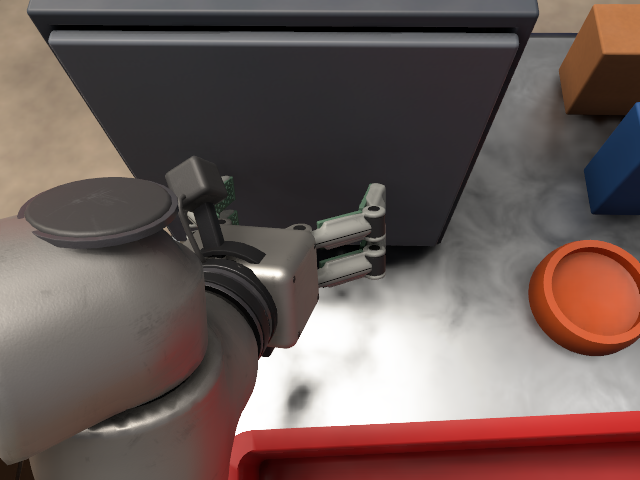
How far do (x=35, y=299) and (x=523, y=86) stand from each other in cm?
68.2

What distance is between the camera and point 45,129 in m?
1.80

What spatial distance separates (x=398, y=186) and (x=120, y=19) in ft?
0.85

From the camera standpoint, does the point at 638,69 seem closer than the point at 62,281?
No

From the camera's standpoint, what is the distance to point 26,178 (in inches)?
68.06

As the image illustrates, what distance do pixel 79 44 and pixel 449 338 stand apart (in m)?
0.44

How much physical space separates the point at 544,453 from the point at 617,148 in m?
0.31

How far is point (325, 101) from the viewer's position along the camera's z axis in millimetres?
392

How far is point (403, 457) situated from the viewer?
54.8 centimetres

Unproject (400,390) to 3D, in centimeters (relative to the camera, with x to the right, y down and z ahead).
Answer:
(8.1, 15.2, 57.9)

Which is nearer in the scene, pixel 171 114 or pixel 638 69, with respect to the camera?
pixel 171 114

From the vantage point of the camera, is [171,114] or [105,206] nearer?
[105,206]

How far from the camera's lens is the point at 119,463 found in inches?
8.17

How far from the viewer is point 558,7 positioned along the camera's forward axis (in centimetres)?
193.9

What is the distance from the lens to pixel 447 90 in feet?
1.24

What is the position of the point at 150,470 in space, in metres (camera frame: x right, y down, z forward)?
(-0.063, 0.086, 0.213)

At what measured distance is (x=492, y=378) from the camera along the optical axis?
582 mm

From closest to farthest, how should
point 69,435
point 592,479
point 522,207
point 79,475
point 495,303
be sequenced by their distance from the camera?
point 69,435
point 79,475
point 592,479
point 495,303
point 522,207

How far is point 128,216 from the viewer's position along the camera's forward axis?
0.628 feet

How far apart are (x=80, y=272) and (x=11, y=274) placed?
0.75 inches

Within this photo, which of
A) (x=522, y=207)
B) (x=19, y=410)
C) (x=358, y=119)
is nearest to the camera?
(x=19, y=410)

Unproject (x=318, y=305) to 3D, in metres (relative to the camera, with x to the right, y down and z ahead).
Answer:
(-0.002, 0.070, 0.617)

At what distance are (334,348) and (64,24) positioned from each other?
0.39 metres
